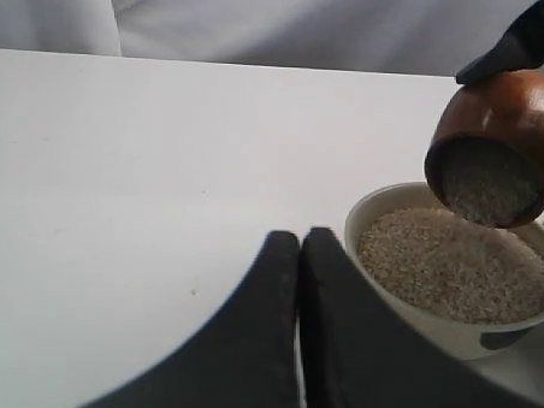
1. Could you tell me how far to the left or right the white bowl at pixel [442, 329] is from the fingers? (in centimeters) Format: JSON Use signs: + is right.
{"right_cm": 7.6}
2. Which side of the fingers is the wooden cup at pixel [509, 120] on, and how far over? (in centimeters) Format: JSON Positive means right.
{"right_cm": 10.0}
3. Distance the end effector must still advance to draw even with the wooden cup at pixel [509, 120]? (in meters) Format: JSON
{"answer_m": 0.166}
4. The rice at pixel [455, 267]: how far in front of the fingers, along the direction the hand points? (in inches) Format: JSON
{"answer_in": 8.5}
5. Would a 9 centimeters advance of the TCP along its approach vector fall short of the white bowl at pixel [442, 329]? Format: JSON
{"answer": true}
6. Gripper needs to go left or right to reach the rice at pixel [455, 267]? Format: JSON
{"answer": "right"}
